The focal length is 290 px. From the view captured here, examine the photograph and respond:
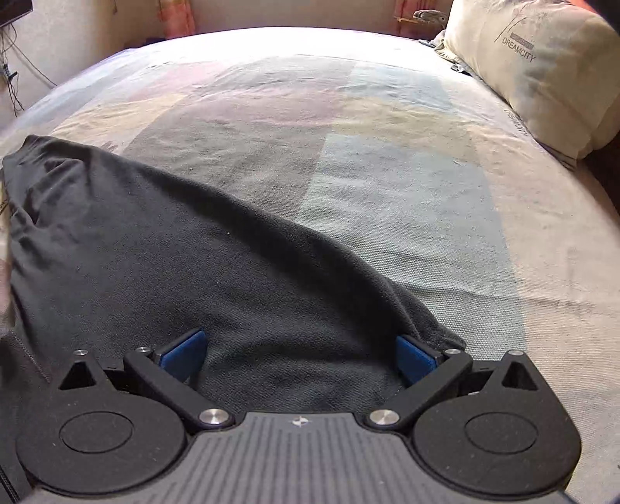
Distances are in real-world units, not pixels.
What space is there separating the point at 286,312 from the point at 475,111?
0.450m

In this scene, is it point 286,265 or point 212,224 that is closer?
point 286,265

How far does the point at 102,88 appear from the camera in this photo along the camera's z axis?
0.511 m

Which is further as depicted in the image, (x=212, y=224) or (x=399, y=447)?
(x=212, y=224)

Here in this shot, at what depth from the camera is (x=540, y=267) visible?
0.591 feet

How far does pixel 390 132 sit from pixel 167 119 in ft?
0.928

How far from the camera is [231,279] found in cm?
17.3

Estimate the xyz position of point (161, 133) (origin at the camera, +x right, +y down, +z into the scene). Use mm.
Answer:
(-172, -164, 296)

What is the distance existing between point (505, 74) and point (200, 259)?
61.2cm

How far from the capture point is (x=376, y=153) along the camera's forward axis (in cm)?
25.9

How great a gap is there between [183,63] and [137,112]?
31.0cm

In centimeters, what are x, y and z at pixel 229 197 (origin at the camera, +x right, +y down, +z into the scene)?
(-5.6, -5.3, 21.1)

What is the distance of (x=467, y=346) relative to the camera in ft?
0.485

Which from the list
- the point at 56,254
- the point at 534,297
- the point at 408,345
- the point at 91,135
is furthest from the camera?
the point at 91,135

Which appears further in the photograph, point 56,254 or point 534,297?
point 56,254

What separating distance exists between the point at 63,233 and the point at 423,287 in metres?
0.309

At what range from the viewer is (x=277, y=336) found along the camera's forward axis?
15.0 centimetres

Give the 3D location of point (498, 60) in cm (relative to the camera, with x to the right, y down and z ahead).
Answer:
(39.1, -41.5, 36.1)

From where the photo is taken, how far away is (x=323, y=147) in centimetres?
26.2

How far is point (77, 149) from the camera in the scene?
0.966ft

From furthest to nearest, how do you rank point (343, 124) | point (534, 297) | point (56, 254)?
point (343, 124), point (56, 254), point (534, 297)

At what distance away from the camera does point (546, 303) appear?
0.526 feet

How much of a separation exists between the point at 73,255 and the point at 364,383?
0.789 ft
